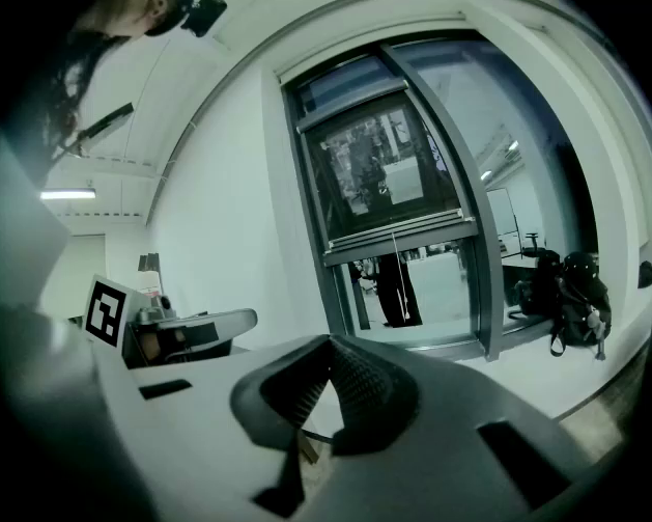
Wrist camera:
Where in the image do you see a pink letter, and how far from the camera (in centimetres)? I can't answer that: there isn't a pink letter in the photo.
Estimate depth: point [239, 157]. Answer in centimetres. About 65.4 centimetres.
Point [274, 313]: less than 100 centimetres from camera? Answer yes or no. Yes.
